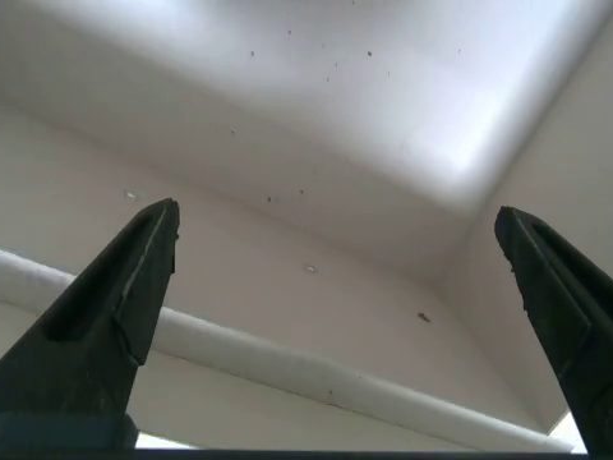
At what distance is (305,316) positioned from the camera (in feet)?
0.59

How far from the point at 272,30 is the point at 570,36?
18.4 cm

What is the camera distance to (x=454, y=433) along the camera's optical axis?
173mm

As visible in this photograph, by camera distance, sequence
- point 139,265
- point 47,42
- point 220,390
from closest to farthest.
1. point 139,265
2. point 220,390
3. point 47,42

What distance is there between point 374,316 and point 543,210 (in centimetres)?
11.7

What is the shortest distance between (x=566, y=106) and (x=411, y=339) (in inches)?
6.80

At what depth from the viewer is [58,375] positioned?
0.225 ft

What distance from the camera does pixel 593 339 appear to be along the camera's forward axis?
83mm

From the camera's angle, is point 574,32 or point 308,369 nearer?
point 308,369

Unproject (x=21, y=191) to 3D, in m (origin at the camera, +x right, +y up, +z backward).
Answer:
(-0.110, 0.015, -0.161)

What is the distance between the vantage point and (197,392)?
0.14 m

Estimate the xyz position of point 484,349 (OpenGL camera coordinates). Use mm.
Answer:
(100, -67, -233)

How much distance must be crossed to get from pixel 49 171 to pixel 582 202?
0.857 ft

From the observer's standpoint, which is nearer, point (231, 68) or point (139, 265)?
point (139, 265)

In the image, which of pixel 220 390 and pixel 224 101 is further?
pixel 224 101

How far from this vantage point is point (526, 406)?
0.19m

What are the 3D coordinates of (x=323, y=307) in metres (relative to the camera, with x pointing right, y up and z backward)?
(0.008, -0.036, -0.194)

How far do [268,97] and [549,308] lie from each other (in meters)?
0.20

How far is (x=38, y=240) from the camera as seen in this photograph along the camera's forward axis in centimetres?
13.8

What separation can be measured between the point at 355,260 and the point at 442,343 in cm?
8.1

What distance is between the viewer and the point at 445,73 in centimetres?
25.8

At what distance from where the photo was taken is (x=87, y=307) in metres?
0.09

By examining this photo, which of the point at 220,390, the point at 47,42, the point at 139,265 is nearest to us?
the point at 139,265
